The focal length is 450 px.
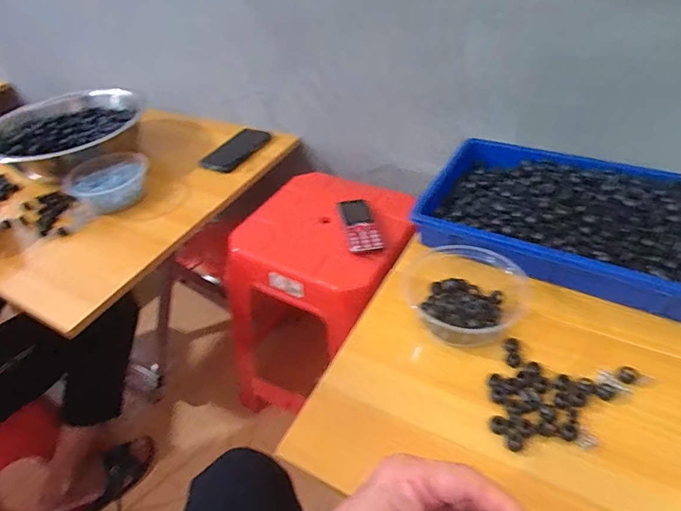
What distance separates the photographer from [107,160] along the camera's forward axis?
87.3 centimetres

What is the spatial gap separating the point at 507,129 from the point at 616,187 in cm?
19.2

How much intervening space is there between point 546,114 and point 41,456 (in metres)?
1.064

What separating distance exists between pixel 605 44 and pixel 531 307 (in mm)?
372

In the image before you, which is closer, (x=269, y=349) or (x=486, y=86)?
(x=486, y=86)

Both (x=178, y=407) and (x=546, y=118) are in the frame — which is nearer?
(x=546, y=118)

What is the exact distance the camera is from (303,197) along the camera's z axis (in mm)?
832

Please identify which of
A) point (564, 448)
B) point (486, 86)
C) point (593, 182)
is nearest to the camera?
point (564, 448)

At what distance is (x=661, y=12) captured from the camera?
60.3 centimetres

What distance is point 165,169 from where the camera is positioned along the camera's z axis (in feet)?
3.341

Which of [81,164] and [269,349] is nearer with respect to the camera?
[81,164]

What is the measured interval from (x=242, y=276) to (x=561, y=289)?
489mm

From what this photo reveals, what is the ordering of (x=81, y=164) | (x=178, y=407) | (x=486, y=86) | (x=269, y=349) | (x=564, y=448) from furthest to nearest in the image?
(x=269, y=349) → (x=178, y=407) → (x=81, y=164) → (x=486, y=86) → (x=564, y=448)

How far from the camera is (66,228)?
30.91 inches

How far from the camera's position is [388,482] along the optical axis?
247 mm

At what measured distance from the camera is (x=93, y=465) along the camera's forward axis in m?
0.869

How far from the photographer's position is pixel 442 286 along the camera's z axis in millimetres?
580

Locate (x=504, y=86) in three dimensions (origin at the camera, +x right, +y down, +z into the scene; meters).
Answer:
(0.253, -0.264, 0.732)

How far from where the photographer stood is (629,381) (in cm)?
48.9

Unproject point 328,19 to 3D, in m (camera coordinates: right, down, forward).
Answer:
(-0.024, -0.412, 0.799)

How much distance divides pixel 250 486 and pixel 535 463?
292 millimetres

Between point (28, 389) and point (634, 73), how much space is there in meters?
1.063

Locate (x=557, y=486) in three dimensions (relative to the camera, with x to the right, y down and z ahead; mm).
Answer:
(194, 209, 417)
